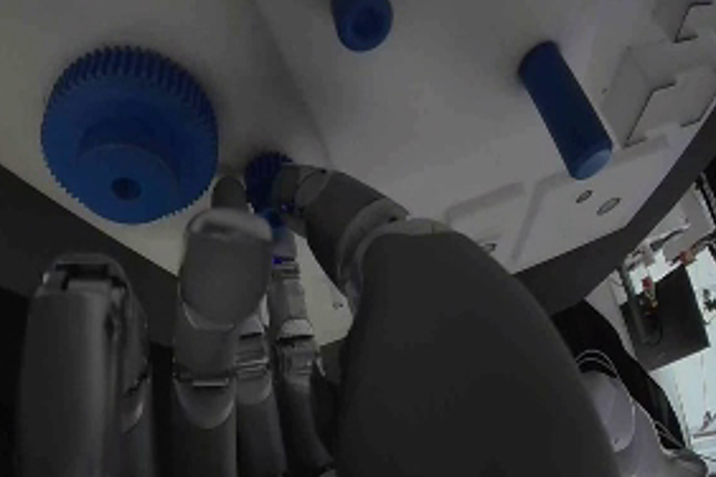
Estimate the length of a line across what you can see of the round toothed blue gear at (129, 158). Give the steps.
Physical span ≈ 5.1 cm
Edges: (129, 46), (129, 224)
Apparent span = 224 - 46 = 178 px
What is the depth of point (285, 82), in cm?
10.6
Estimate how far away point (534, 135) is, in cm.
15.6
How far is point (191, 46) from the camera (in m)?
0.087
